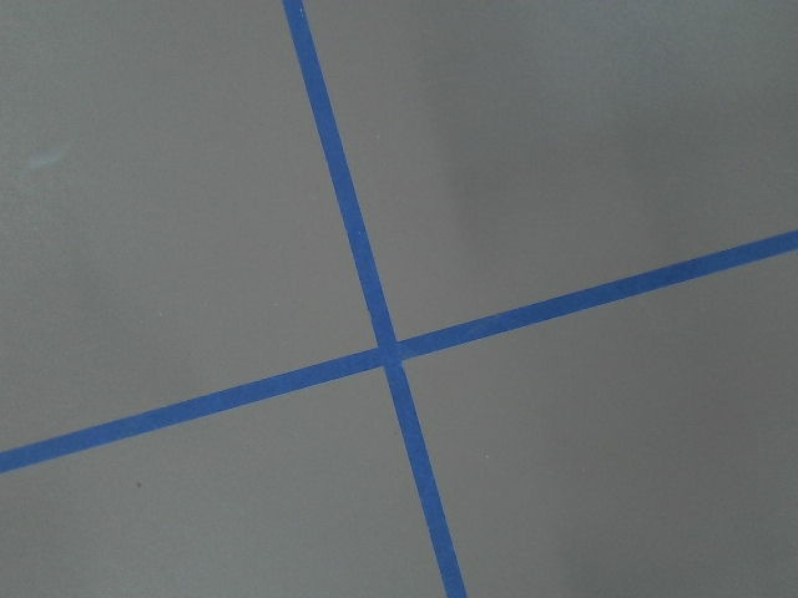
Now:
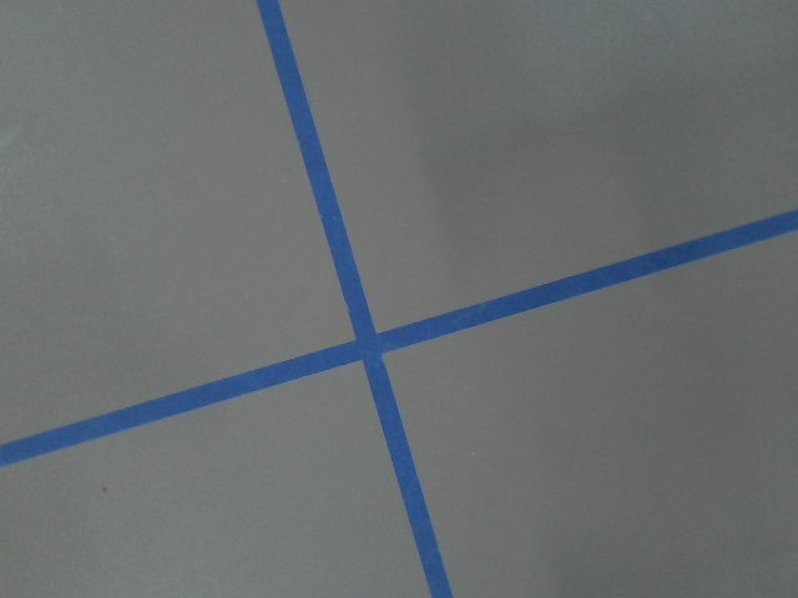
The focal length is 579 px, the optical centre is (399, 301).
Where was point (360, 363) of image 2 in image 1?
[381, 369]
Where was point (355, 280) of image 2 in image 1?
[378, 291]
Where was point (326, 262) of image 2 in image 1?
[351, 273]
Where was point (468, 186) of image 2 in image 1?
[485, 204]
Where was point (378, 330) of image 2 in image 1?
[399, 339]
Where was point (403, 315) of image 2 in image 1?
[422, 325]
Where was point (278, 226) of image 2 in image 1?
[307, 239]
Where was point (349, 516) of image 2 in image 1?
[369, 515]
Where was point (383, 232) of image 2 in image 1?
[405, 246]
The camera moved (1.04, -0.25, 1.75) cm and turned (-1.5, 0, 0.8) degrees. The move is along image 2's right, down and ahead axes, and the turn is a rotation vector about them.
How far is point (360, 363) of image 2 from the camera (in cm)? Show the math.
Same point in image 1: (381, 369)
Lens distortion: small
Without the rotation = (381, 369) rotated by (1.5, 0, -0.8) degrees = (382, 354)
Shift in x = 382 - 360 = 22 px
Pixels from centre = 382 - 399 = -17 px
Depth = (focal length · move right - pixels from centre · move ahead) / shift = (579 · 1.04 - (-17) · 1.75) / 22 = (602.16 - (-29.75)) / 22 = 631.91 / 22 = 28.7 cm
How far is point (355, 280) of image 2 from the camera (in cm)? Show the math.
Same point in image 1: (378, 291)
Lens distortion: small
Without the rotation = (378, 291) rotated by (1.5, 0, -0.8) degrees = (378, 276)
Shift in x = 378 - 355 = 23 px
Pixels from centre = 378 - 399 = -21 px
Depth = (focal length · move right - pixels from centre · move ahead) / shift = (579 · 1.04 - (-21) · 1.75) / 23 = (602.16 - (-36.75)) / 23 = 638.91 / 23 = 27.8 cm
